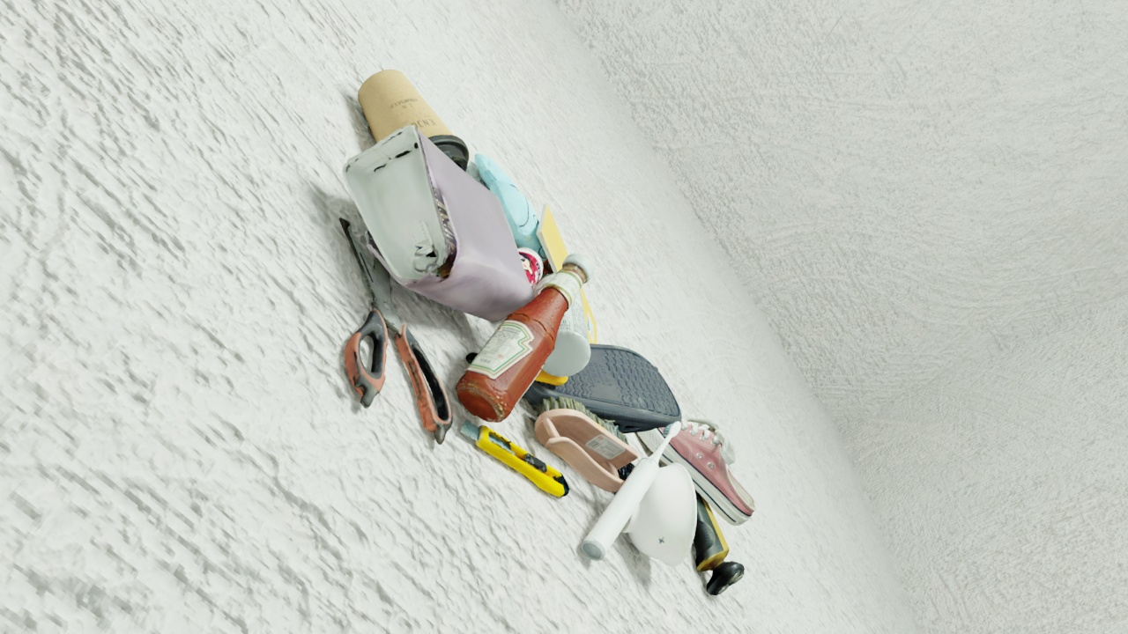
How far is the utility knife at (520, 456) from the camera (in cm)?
79.3
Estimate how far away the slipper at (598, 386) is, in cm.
98.0
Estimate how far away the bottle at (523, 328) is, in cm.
80.4
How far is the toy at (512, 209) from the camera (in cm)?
111.1
